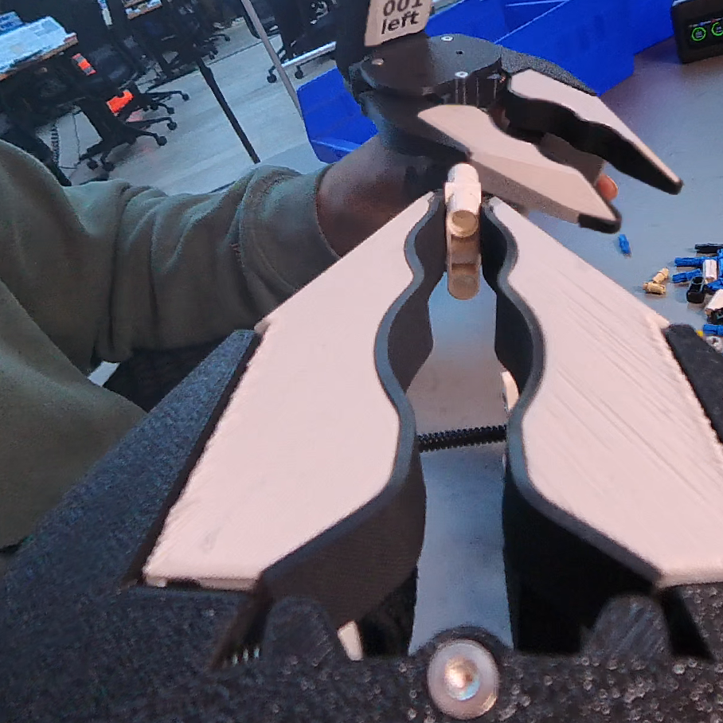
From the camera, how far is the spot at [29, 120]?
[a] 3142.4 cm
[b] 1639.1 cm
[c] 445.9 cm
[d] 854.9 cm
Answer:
[c] 445.9 cm
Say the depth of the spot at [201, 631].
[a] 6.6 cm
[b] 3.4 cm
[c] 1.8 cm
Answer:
[a] 6.6 cm
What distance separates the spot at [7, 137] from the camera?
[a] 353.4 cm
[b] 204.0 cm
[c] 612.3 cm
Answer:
[a] 353.4 cm
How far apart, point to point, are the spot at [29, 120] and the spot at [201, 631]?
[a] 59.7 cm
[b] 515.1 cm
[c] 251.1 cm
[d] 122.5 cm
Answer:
[b] 515.1 cm
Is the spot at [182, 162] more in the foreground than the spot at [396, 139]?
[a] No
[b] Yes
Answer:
[a] No
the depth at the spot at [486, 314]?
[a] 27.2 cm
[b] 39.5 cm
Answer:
[b] 39.5 cm
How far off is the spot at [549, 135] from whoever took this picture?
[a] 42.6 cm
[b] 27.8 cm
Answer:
[b] 27.8 cm
